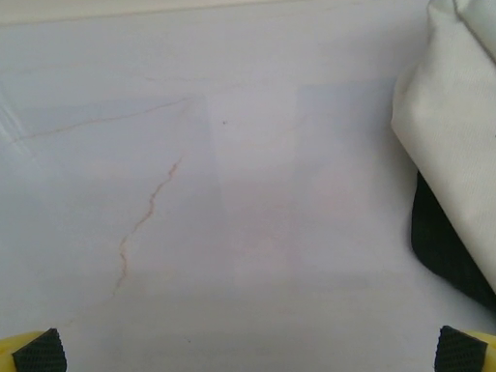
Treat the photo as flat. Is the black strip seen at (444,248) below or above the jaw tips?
above
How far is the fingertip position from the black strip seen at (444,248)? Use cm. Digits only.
13.3
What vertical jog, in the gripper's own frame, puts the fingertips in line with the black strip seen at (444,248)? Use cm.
2.8 down
